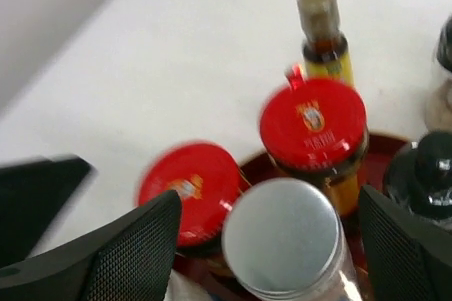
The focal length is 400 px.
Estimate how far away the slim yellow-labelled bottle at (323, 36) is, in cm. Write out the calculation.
True size: about 2.8 cm
Endpoints: (306, 39), (342, 33)
Size in the image = sqrt((342 - 306)^2 + (39 - 33)^2) = 36 px
Distance = focal length * true size / size in the image = 400 * 2.8 / 36 = 31.1 cm
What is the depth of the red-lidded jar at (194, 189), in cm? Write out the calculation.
True size: about 6.8 cm
Endpoints: (182, 254), (203, 142)
Size in the image = sqrt((203 - 182)^2 + (254 - 142)^2) = 114 px
Distance = focal length * true size / size in the image = 400 * 6.8 / 114 = 23.9 cm
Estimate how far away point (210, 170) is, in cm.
23.5
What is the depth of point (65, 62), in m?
0.559
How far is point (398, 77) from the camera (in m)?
0.414
